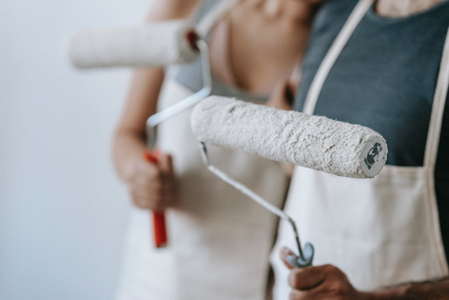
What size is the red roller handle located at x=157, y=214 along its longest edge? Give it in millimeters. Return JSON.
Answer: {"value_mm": 163}
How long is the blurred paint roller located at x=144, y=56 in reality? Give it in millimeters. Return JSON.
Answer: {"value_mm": 326}
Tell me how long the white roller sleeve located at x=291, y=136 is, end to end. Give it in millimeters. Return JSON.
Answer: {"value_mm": 217}
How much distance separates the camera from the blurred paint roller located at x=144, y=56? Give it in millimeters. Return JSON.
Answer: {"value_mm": 1119}
